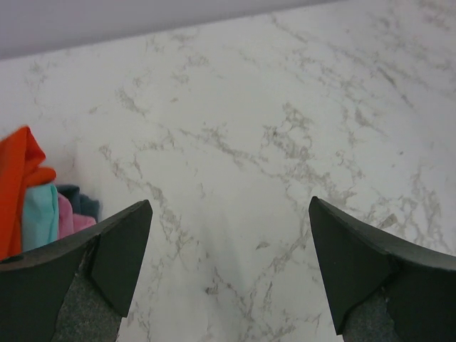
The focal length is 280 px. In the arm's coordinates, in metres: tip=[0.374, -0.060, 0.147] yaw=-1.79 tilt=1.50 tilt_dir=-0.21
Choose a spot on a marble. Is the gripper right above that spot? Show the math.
Marble: at (225, 122)
Where the gripper would land: (239, 275)
Gap right in the picture ≈ -0.014 m
Gap up in the picture ≈ 0.184 m
Picture right, in the arm's axes = (cos(yaw), sin(yaw)) = (cos(-1.79), sin(-1.79)) = (-0.217, -0.976)
Picture up, in the arm's axes = (-sin(yaw), cos(yaw)) = (0.976, -0.217)
Move = gap right * picture right + gap up * picture up = -0.014 * (-0.217, -0.976) + 0.184 * (0.976, -0.217) = (0.183, -0.026) m
New position = tip + move = (0.374, -0.060) + (0.183, -0.026) = (0.557, -0.086) m
Length of the move = sqrt(0.183^2 + (-0.026)^2) = 0.185 m
Lined up (within 0.02 m)? 0.185 >= 0.02, so no
